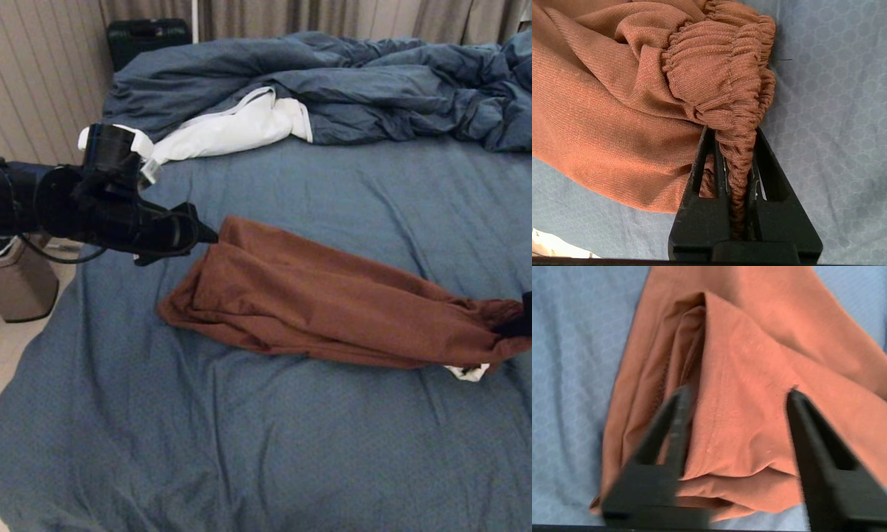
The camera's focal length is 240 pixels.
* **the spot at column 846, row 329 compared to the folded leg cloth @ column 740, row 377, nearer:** The folded leg cloth @ column 740, row 377.
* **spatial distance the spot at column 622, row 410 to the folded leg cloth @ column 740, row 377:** 90 mm.
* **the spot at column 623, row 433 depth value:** 168 mm.
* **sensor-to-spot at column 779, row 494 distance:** 189 mm.
